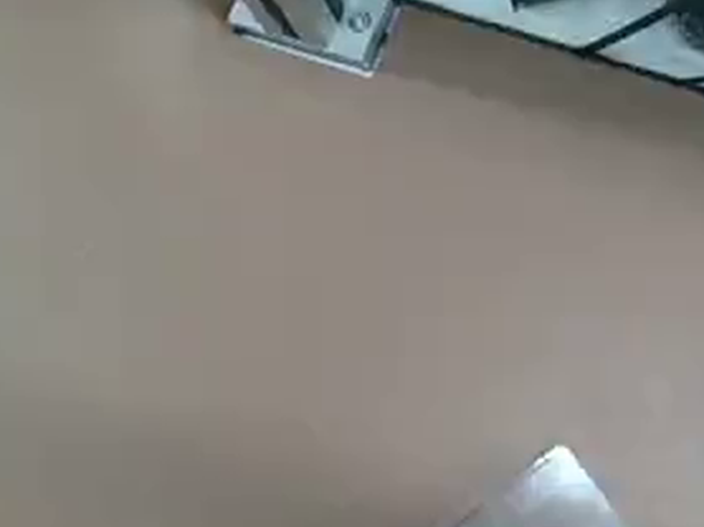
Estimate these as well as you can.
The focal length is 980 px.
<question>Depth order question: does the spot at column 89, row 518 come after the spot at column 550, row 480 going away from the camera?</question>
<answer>Yes</answer>
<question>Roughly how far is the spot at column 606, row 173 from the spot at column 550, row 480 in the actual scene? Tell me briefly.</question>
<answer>I get 21.9 cm.</answer>
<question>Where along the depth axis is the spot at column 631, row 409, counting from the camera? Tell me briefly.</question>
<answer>Depth: 46.0 cm.</answer>
